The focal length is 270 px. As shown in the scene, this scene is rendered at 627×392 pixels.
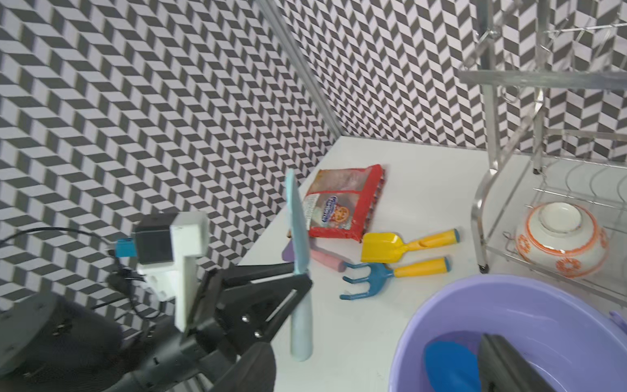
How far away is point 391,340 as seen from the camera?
1.432 ft

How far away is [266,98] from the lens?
789 mm

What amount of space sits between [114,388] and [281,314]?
14.1 centimetres

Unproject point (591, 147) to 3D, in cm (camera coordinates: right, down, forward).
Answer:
(49.9, -8.4, 41.2)

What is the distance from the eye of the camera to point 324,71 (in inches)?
30.02

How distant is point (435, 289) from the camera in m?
0.446

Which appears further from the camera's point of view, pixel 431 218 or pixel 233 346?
pixel 431 218

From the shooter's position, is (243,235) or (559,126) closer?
(559,126)

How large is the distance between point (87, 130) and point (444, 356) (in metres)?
0.699

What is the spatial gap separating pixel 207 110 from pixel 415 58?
1.633ft

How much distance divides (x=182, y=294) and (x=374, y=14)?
56.3 centimetres

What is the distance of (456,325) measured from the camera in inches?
10.95

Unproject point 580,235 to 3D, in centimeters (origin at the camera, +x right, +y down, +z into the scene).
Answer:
(32.9, 4.5, 28.5)

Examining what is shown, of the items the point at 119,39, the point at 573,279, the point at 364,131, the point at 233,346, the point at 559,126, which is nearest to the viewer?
the point at 233,346

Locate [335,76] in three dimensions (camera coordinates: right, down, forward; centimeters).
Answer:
(6.6, -30.6, 74.5)

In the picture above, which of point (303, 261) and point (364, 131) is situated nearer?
point (303, 261)

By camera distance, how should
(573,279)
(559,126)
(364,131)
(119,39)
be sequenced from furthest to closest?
(364,131) → (119,39) → (559,126) → (573,279)

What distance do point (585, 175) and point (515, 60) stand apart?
231 millimetres

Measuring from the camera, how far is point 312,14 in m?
0.649

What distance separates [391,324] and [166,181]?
57.0 centimetres

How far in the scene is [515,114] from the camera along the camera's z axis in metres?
0.476

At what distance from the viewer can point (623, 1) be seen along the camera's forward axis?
28.4 centimetres

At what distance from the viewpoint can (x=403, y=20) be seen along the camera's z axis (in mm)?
505
